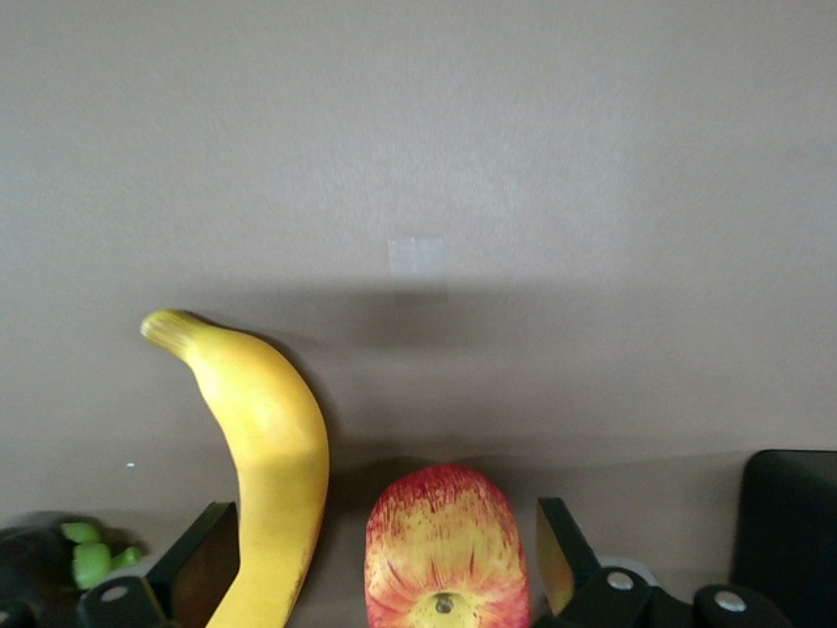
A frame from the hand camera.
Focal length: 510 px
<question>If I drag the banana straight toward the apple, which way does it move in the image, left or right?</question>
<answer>right</answer>
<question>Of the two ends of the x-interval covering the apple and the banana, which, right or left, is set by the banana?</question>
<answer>left</answer>
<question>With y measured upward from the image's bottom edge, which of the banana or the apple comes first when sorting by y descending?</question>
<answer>the banana</answer>
